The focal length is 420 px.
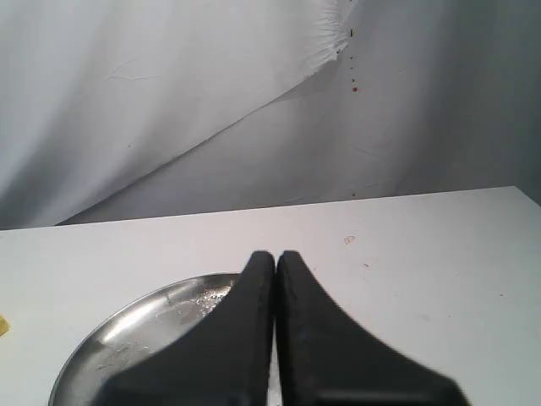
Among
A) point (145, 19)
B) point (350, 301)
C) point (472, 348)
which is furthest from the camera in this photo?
point (145, 19)

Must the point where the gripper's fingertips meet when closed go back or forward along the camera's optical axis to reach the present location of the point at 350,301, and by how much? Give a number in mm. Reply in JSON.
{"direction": "forward", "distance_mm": 347}

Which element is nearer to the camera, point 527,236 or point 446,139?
point 527,236

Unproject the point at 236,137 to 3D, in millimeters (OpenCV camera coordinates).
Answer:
(-75, -110, 934)

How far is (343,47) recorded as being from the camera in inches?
33.22

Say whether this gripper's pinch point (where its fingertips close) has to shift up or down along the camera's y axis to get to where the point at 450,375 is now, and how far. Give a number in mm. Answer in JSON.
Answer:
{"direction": "down", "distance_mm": 129}

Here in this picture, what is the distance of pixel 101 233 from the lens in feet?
2.372

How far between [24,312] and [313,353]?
0.572 meters

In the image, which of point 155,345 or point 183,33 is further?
point 183,33

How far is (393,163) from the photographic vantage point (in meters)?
0.965

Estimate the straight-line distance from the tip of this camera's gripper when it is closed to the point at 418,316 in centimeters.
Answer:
36.1

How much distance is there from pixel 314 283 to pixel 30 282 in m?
0.613

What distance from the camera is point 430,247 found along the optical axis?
0.550 m

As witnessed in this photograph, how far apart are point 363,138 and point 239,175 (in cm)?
29.8

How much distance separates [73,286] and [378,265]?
0.408 m

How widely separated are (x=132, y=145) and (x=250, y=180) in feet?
0.907

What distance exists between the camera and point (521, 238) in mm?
547

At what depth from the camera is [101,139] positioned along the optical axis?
0.913 metres

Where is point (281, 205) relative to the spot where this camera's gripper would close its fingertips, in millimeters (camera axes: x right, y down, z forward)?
(27, 13, 900)

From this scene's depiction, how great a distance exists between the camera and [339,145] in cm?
94.6

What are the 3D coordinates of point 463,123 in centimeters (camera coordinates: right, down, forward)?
(42.5, -13.6, 91.9)

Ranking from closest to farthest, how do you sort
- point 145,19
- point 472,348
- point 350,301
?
1. point 472,348
2. point 350,301
3. point 145,19

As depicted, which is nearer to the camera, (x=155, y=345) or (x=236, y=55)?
(x=155, y=345)

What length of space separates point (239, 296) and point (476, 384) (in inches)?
13.40

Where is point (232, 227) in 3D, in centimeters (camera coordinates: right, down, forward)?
(-5.9, 6.8, 67.6)

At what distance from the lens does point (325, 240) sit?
600mm

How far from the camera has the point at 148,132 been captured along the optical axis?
90.9cm
